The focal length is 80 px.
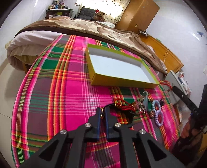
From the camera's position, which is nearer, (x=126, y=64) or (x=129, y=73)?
(x=129, y=73)

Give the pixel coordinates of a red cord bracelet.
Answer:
[123,106]

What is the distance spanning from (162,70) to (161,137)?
36.51 inches

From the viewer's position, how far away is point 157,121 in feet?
0.569

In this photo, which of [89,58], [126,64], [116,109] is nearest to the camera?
[116,109]

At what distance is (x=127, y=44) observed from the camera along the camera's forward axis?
90.5 cm

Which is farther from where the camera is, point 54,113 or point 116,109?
point 116,109

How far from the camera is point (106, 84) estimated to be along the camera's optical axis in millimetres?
181

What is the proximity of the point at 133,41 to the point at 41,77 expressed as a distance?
5.294ft

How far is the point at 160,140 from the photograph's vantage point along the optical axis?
143mm

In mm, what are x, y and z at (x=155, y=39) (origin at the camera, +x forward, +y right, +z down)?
(1237, 1215, -1125)

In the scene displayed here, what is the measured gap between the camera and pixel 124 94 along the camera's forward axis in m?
0.195

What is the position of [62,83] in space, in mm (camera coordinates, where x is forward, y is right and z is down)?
(143, -79, -11)

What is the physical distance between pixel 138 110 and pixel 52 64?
0.783 feet

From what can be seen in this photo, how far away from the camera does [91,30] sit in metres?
0.650

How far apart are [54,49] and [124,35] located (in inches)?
63.59

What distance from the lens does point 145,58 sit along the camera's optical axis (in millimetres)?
639

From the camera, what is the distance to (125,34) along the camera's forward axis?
1.381 metres

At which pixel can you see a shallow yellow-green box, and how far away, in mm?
(124,81), 181 mm

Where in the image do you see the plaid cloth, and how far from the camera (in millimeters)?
[58, 90], 131 millimeters
